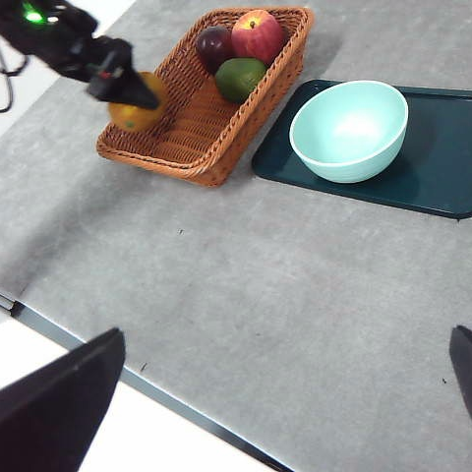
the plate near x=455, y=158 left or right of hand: right
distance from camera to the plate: 45 centimeters
